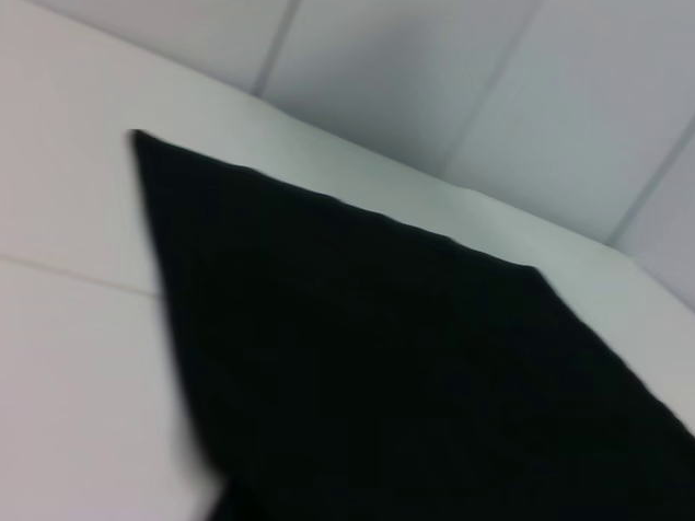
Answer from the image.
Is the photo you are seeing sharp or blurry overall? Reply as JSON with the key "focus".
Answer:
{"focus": "blurry"}
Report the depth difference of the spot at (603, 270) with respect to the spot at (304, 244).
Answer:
Estimated 19.6 in.
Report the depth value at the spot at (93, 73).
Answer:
Roughly 27.3 in from the viewpoint.
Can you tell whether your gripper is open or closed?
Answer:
No, it can't be made out
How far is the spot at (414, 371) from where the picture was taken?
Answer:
The depth is 18.6 in.
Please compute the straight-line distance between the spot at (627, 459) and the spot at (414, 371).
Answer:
That's roughly 7.5 in.
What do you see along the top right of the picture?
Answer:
It is a pale grey surface divided into panels by thin, slanting darker lines.
